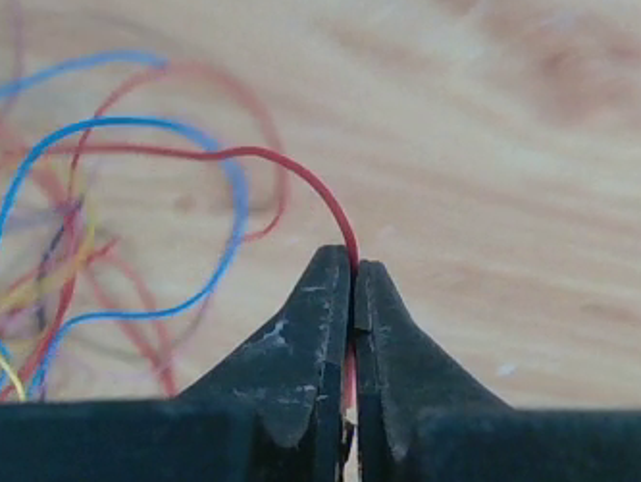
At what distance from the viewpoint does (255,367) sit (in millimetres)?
91

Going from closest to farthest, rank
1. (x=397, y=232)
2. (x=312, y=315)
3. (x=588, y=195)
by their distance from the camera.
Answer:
(x=312, y=315), (x=397, y=232), (x=588, y=195)

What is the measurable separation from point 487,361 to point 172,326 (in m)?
0.137

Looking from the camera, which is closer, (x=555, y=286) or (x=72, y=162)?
(x=72, y=162)

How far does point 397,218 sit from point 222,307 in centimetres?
8.3

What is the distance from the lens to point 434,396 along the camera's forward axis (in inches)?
3.22

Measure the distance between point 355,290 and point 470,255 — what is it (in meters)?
0.217

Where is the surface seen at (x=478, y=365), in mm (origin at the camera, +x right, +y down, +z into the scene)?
(69, 54, 332)

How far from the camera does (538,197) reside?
339 mm

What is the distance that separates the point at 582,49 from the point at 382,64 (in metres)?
0.101

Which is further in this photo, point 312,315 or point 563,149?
point 563,149

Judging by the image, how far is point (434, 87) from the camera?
32.8 centimetres

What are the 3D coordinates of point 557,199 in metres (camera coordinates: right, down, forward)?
(0.109, -0.019, 0.341)

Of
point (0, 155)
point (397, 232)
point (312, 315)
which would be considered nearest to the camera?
point (312, 315)

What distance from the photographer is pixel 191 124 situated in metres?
0.305

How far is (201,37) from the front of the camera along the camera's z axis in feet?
1.002

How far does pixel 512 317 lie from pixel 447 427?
31.2cm

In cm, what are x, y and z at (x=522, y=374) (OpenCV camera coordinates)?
(9.0, 5.9, 33.7)

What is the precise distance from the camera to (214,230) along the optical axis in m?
0.307

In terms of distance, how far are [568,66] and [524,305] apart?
11.3 cm

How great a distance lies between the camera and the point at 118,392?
0.298 m

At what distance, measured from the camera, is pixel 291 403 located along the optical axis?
3.11 inches
